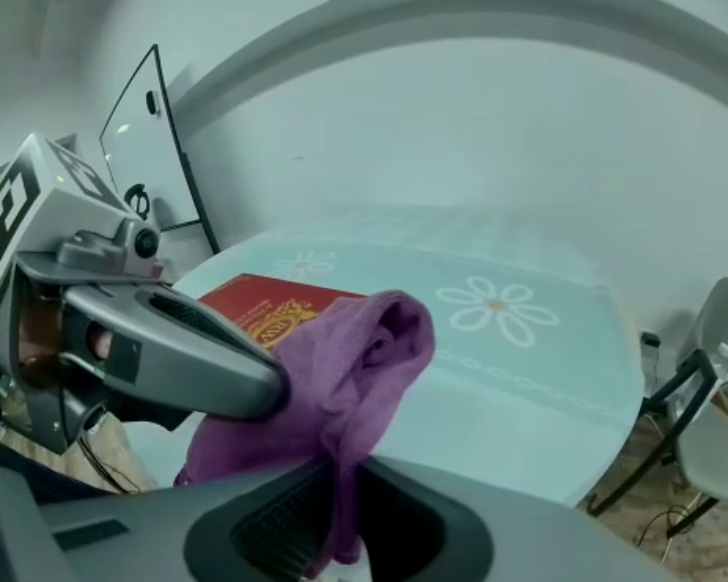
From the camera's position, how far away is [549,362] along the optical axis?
0.20m

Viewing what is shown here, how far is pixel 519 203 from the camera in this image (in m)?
0.72

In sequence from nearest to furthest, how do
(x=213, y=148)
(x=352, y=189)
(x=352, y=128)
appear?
(x=352, y=128) → (x=352, y=189) → (x=213, y=148)

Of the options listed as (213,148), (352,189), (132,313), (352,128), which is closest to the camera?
(132,313)

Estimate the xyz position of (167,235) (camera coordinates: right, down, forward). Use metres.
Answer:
(-1.616, -0.530, 1.637)

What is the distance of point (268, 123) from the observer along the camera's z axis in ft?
3.02

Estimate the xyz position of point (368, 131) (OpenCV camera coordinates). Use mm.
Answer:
(22, -580, 807)

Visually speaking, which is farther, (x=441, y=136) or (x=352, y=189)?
(x=352, y=189)

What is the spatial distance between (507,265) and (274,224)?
43.89 inches

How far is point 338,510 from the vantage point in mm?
79

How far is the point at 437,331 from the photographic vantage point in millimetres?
263

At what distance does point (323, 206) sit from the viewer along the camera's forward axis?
1037mm

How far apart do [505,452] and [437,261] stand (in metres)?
0.33

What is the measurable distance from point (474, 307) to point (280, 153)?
3.488 ft

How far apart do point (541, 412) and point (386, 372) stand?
0.16 meters

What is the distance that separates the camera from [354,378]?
0.342 ft

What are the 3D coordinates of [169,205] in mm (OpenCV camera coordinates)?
(-1001, -491, 1017)

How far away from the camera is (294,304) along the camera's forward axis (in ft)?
0.83

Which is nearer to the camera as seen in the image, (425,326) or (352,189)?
(425,326)

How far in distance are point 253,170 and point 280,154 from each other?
0.19m

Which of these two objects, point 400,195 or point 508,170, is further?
point 400,195

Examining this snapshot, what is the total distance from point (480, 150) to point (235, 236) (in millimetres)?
1343

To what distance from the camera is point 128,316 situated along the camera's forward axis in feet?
0.23
